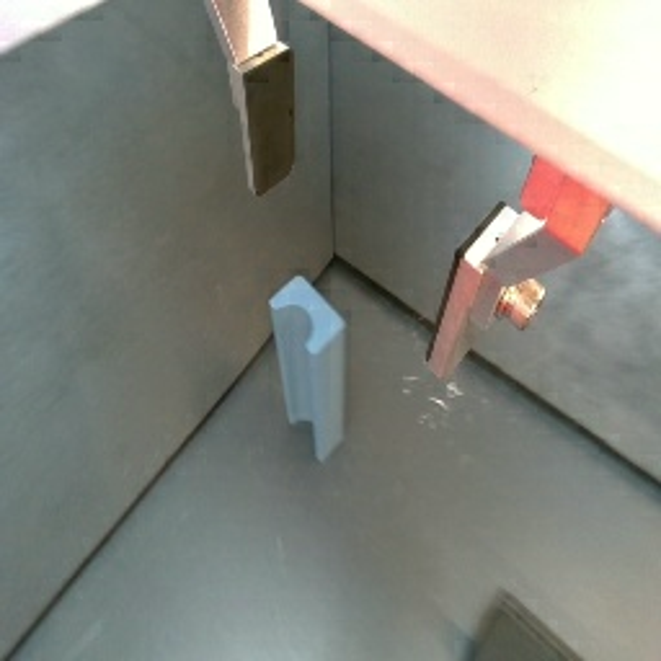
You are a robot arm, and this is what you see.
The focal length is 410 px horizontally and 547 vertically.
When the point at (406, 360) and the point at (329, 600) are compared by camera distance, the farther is the point at (406, 360).
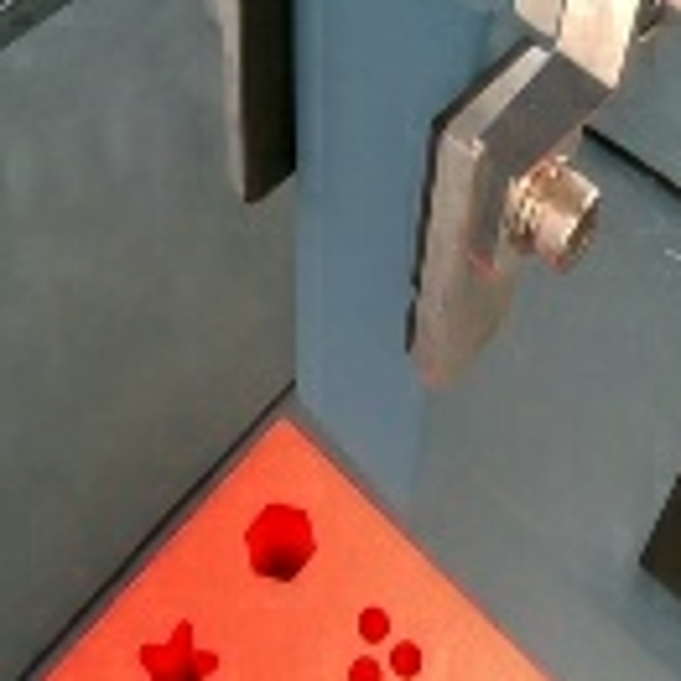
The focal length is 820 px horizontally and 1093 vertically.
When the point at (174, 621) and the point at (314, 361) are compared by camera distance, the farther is the point at (174, 621).
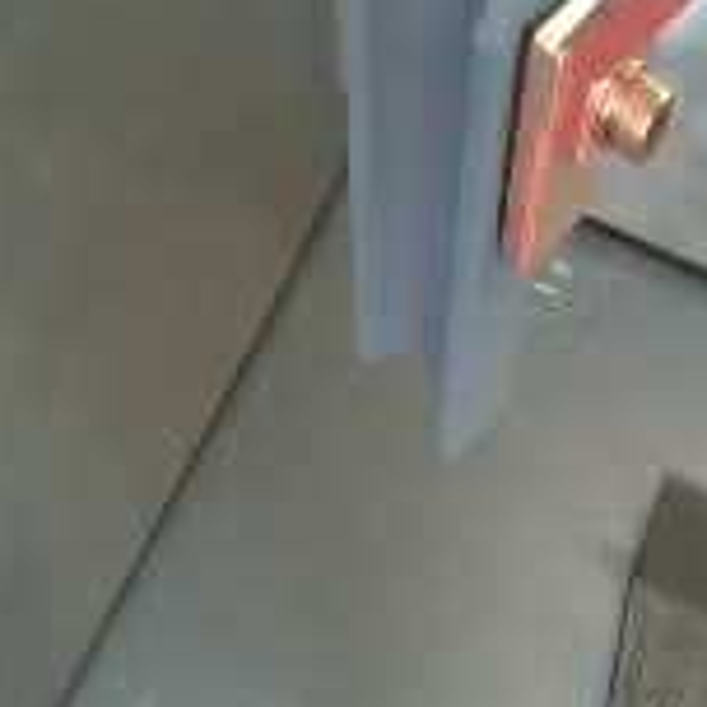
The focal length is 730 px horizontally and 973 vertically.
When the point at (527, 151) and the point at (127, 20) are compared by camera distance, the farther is the point at (127, 20).
